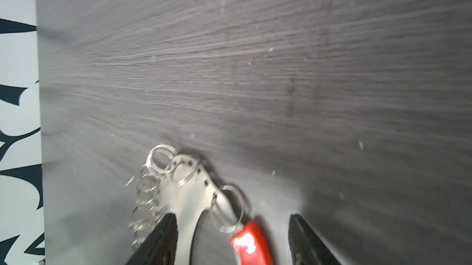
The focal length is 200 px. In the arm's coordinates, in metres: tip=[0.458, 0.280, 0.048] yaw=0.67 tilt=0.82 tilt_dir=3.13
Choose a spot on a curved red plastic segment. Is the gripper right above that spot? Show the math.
Curved red plastic segment: pixel (248, 242)
Where the gripper would land: (260, 203)
Offset right in the picture ≈ -0.005 m
Offset up in the picture ≈ -0.020 m
Picture right, in the arm's axes = (cos(yaw), sin(yaw)) = (cos(0.67), sin(0.67)) = (0.784, 0.621)
Picture up, in the arm's axes = (-sin(yaw), cos(yaw)) = (-0.621, 0.784)
Move = offset right × picture right + offset up × picture up = -0.005 × (0.784, 0.621) + (-0.020) × (-0.621, 0.784) = (0.009, -0.019) m
Goal = tip + move = (0.458, 0.280) + (0.009, -0.019) = (0.467, 0.261) m
Distance to move = √(0.009² + (-0.019)²) = 0.021 m
Lined up (within 0.02 m)? 0.021 ≥ 0.02, so no
